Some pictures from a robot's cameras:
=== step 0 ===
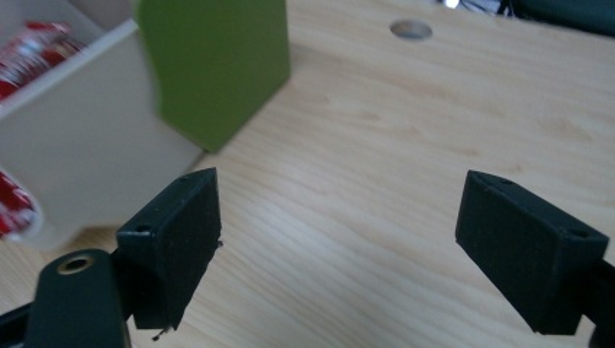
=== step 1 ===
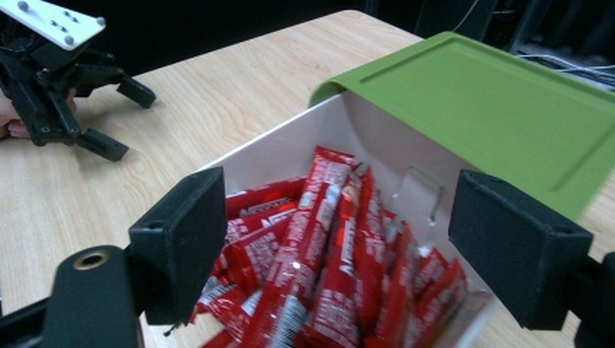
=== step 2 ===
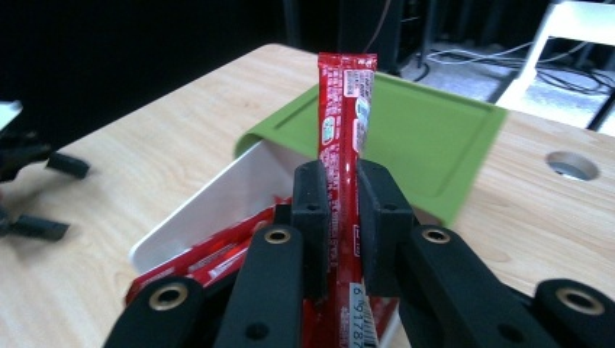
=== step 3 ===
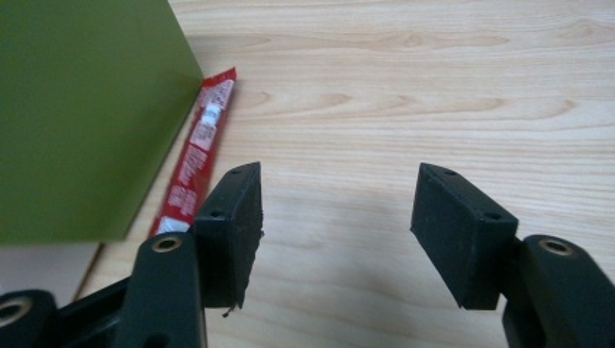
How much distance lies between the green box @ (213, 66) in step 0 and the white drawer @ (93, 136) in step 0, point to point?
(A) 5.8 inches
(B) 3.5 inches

B

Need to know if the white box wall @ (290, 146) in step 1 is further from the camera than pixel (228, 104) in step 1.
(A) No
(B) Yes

A

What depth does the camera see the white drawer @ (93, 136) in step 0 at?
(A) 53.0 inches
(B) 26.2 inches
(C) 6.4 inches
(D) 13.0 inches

C

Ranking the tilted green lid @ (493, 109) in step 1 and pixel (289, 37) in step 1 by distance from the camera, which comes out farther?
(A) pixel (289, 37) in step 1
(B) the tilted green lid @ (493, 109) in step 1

A

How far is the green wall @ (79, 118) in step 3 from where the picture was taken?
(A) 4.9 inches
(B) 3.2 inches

A

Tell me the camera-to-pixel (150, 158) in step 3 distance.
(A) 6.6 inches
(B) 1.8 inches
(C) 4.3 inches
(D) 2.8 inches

A

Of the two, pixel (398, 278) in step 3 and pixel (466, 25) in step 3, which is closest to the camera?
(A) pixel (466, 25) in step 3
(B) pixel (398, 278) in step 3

B

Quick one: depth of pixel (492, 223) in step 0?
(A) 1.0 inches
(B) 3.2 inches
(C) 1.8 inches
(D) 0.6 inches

B

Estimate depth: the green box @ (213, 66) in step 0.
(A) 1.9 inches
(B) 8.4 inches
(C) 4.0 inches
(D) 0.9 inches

B

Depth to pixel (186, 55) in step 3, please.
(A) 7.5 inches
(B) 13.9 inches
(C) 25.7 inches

A

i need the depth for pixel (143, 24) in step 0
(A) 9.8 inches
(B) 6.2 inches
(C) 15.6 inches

B

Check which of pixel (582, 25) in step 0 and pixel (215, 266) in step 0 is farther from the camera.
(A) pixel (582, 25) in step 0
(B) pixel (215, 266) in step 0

A

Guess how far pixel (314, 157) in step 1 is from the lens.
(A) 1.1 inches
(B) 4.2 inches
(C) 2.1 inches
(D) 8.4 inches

D

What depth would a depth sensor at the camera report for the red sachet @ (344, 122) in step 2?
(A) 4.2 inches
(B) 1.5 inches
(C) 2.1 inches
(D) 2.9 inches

A

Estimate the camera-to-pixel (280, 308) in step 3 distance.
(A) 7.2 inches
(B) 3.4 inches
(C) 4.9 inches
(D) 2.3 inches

C

